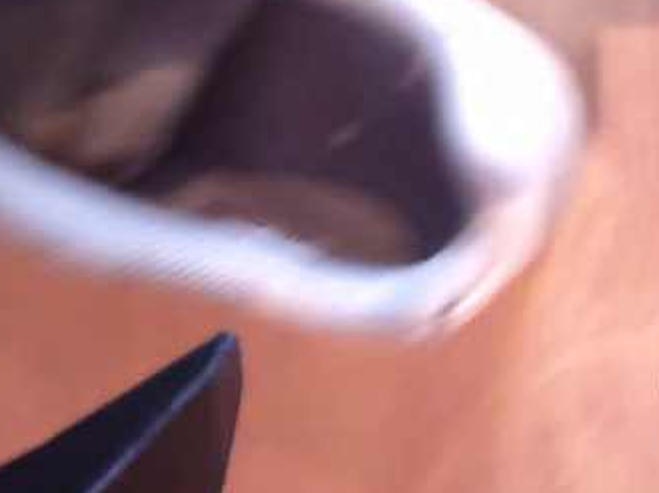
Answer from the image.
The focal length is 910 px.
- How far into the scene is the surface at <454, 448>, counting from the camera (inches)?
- About 11.0 in
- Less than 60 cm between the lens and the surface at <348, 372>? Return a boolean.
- True
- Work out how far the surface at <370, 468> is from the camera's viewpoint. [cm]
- About 28.5 cm
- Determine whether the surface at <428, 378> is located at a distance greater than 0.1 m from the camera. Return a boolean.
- True
